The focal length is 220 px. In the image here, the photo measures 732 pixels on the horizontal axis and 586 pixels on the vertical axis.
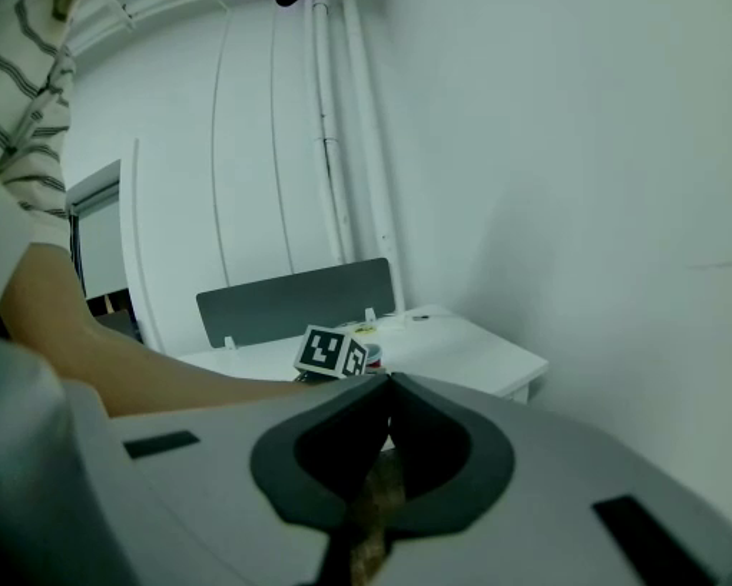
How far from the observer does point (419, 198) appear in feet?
3.12

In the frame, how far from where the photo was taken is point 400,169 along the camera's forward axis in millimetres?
919

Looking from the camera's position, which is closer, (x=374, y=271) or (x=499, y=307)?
(x=499, y=307)

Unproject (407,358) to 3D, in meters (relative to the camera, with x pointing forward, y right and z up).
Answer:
(0.567, 0.108, -0.178)

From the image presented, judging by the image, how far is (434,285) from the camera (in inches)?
40.86

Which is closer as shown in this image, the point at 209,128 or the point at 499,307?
the point at 499,307

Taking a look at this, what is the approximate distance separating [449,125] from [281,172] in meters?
0.72

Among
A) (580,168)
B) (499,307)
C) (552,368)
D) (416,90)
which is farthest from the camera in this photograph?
(416,90)

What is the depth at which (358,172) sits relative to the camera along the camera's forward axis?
895 mm

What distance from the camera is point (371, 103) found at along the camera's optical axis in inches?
30.74

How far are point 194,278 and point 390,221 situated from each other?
0.92 metres

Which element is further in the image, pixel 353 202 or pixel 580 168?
pixel 353 202

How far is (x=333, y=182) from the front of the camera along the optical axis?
834mm

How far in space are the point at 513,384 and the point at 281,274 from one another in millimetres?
912

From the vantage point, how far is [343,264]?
83.6 cm

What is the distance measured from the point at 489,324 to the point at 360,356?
0.60m

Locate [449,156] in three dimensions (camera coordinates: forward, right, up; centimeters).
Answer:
(69.0, 30.7, 51.6)

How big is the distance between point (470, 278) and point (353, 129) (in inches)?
33.53

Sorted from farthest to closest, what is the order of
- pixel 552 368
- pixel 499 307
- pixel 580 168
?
pixel 499 307 → pixel 552 368 → pixel 580 168

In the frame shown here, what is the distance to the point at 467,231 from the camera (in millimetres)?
711

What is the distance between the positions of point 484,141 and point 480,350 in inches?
24.15

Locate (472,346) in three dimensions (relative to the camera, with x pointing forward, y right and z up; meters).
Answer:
(0.545, 0.284, -0.150)

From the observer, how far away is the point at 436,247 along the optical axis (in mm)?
970
